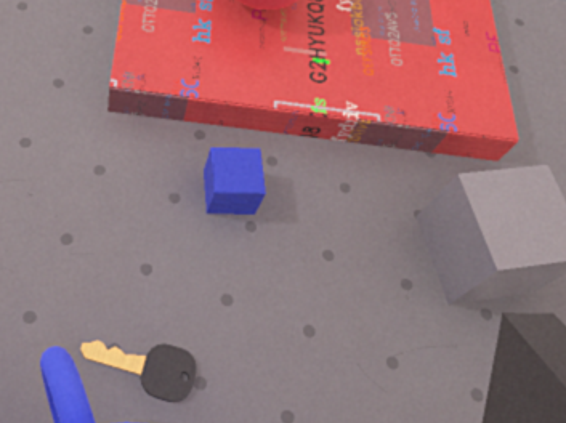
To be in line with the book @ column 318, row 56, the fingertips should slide 89 mm to the right.
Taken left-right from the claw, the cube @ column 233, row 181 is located 38 mm to the right.
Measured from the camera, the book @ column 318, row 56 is 391 mm away.
